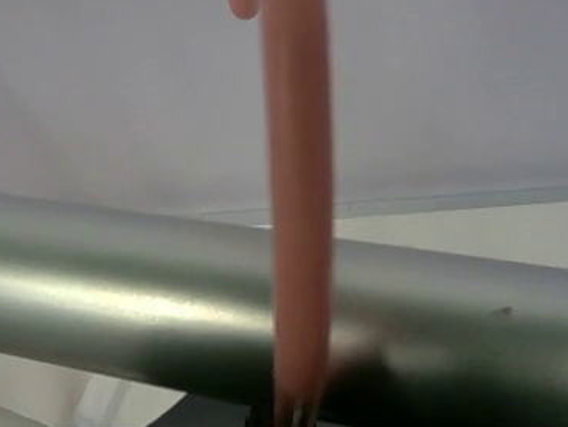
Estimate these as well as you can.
the depth at pixel (404,39)?
=> Its depth is about 0.458 m.
Say whether pixel (115,16) sits closer to the lens than pixel (86,325) does.
=> no
In the actual world, pixel (474,79) is how far from pixel (174,20)?
=> Estimated: 0.238 m.
Of pixel (174,20) and pixel (155,135), is the latter farther from the camera?
=> yes
For this image, determine the depth of pixel (51,84).
=> I'd say 0.497 m.
Does pixel (474,79) sit beyond the 0.3 m mark from the camera?
=> yes
